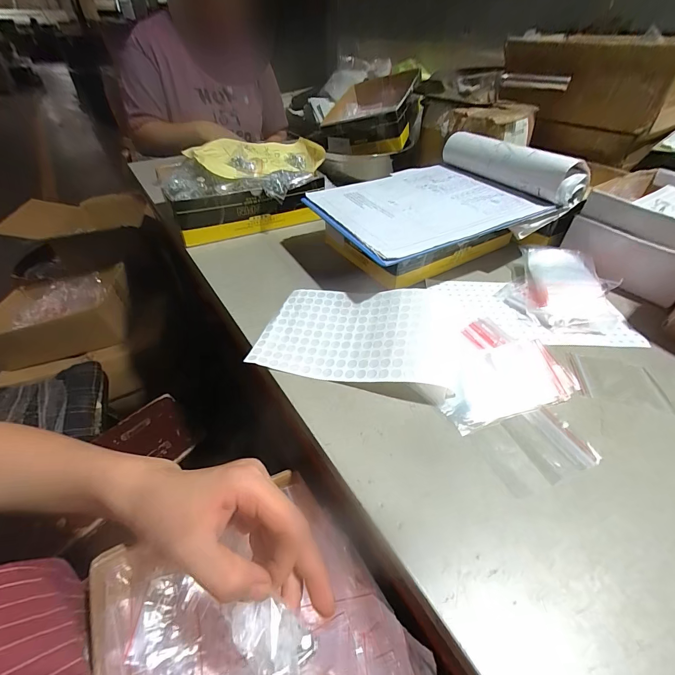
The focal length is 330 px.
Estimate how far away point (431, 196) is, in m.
0.432
